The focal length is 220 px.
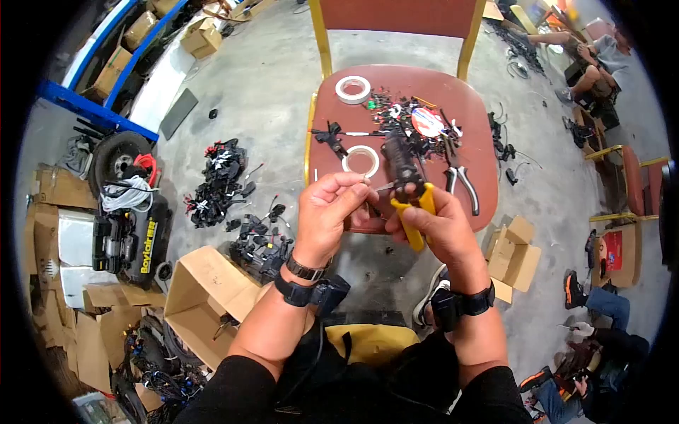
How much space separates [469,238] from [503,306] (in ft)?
2.845

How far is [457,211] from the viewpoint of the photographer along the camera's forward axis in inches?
9.83

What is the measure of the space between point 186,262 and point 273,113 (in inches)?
29.47

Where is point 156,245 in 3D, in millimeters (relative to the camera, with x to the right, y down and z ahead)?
(-1002, 160, 825)

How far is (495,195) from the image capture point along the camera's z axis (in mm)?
358

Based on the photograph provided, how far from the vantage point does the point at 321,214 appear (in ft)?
0.817

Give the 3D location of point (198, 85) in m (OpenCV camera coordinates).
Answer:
(-0.970, -0.862, 0.996)

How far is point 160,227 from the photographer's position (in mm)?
840

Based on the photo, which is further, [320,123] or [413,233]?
[320,123]

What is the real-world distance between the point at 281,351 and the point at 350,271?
1.801 feet

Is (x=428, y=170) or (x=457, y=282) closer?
(x=457, y=282)

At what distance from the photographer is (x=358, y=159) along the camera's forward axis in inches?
15.12

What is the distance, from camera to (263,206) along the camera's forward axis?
0.869m

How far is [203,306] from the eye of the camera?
2.533ft

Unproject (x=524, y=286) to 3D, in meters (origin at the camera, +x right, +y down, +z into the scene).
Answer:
(0.728, 0.288, 0.620)

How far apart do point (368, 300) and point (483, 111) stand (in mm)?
740

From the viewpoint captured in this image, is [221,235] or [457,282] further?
[221,235]

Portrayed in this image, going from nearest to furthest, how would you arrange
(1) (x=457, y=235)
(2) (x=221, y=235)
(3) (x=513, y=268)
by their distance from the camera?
1. (1) (x=457, y=235)
2. (3) (x=513, y=268)
3. (2) (x=221, y=235)

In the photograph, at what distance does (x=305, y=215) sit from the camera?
26.2cm

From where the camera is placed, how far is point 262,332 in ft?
0.906

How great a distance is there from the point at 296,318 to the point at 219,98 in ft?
4.088

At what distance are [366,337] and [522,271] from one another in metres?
0.686

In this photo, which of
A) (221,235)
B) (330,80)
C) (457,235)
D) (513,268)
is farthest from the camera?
(221,235)
